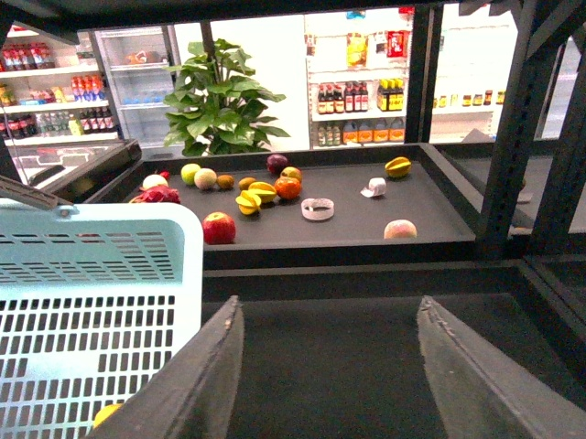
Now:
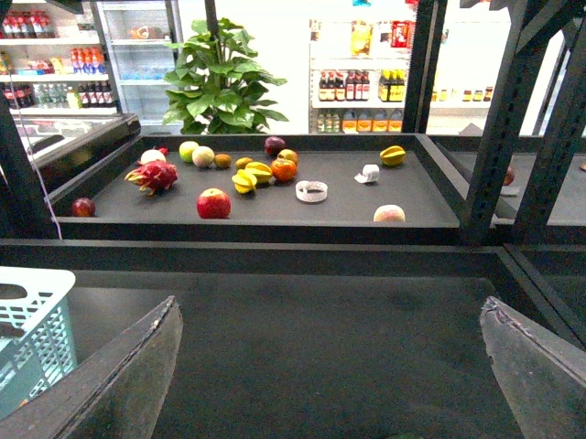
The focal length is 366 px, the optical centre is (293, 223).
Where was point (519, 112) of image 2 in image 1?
[533, 120]
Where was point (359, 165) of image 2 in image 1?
[364, 178]
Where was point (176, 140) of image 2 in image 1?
[177, 163]
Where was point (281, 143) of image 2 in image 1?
[284, 160]
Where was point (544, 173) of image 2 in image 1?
[562, 180]
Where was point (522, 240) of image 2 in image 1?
[542, 251]
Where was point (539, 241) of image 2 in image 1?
[561, 251]
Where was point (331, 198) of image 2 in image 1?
[339, 215]
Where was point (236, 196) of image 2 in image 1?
[241, 218]
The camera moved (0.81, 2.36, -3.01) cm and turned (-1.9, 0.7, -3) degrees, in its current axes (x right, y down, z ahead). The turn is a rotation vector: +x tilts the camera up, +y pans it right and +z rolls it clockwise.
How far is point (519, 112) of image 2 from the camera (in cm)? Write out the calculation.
In image 1: (533, 120)
Lens distortion: small
Corrected for the turn = (533, 120) rotated by (1.9, -0.7, 3) degrees = (534, 120)
Shift in x = 534 - 519 = 15 px
Pixels from centre = 534 - 293 = 241 px
Depth = (focal length * move right - pixels from centre * move ahead) / shift = (366 * 0.81 - 241 * (-3.01)) / 15 = (296.46 - (-725.41)) / 15 = 1021.87 / 15 = 68.1 cm
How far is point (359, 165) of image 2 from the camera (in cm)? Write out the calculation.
In image 1: (364, 178)
Lens distortion: small
Corrected for the turn = (364, 178) rotated by (1.9, -0.7, 3) degrees = (362, 169)
Shift in y = 169 - 165 = 4 px, too small to triangulate
Estimated depth: about 137.9 cm
